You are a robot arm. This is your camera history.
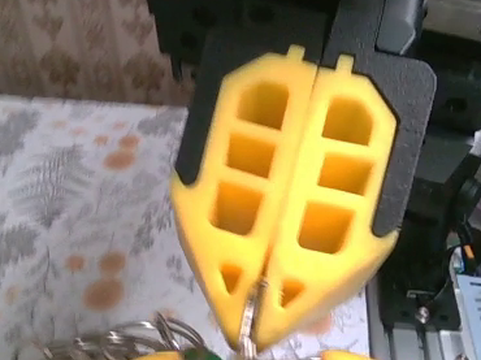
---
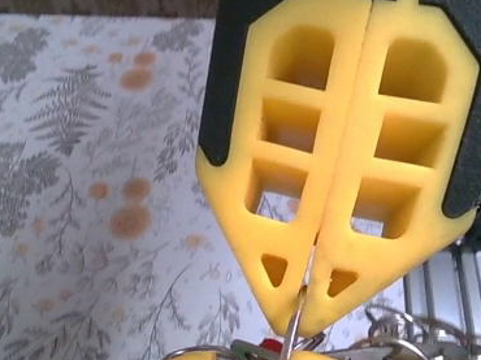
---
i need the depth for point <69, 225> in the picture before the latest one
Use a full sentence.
The estimated depth of point <69, 225> in the picture before the latest one from the camera is 57.2 centimeters.
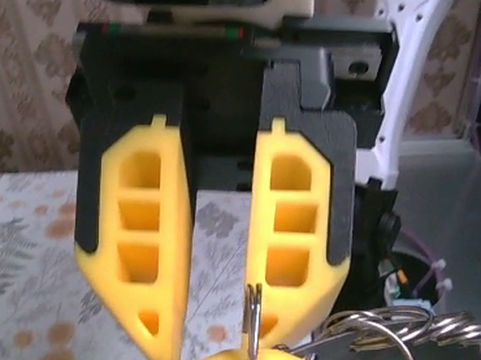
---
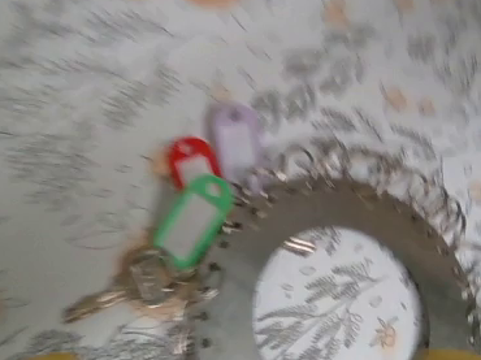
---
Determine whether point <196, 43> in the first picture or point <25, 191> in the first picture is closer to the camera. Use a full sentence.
Of point <196, 43> in the first picture and point <25, 191> in the first picture, the shallower in depth is point <196, 43> in the first picture.
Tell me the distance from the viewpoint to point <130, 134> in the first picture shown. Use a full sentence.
The estimated depth of point <130, 134> in the first picture shown from the camera is 71.1 centimeters.
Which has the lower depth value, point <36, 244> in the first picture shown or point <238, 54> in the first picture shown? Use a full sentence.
Looking at point <36, 244> in the first picture shown and point <238, 54> in the first picture shown, the camera sits closer to point <238, 54> in the first picture shown.
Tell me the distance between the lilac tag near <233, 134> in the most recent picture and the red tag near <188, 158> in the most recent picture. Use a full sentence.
The Euclidean distance from the lilac tag near <233, 134> in the most recent picture to the red tag near <188, 158> in the most recent picture measures 2.7 centimeters.
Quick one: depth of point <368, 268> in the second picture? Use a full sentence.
Relative to the camera, point <368, 268> in the second picture sits at a depth of 9.1 centimeters.
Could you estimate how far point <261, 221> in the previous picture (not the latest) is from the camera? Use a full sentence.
From the look of it, point <261, 221> in the previous picture (not the latest) is 12.5 centimeters from the camera.
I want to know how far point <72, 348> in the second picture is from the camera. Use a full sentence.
Point <72, 348> in the second picture is at a depth of 41.3 centimeters.
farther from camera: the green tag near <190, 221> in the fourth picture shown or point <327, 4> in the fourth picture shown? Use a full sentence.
In terms of distance to the camera, between the green tag near <190, 221> in the fourth picture shown and point <327, 4> in the fourth picture shown the larger belongs to point <327, 4> in the fourth picture shown.
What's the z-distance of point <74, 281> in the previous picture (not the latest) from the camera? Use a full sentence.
Point <74, 281> in the previous picture (not the latest) appears at a camera distance of 58.9 centimeters.
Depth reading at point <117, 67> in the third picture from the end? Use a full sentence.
The estimated depth of point <117, 67> in the third picture from the end from the camera is 65.1 centimeters.
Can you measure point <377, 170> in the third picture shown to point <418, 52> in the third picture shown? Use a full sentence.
The distance from point <377, 170> in the third picture shown to point <418, 52> in the third picture shown is 10.9 centimeters.
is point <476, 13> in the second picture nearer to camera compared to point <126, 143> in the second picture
yes
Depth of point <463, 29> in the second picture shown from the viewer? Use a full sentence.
In camera coordinates, point <463, 29> in the second picture shown has a depth of 8.5 centimeters.
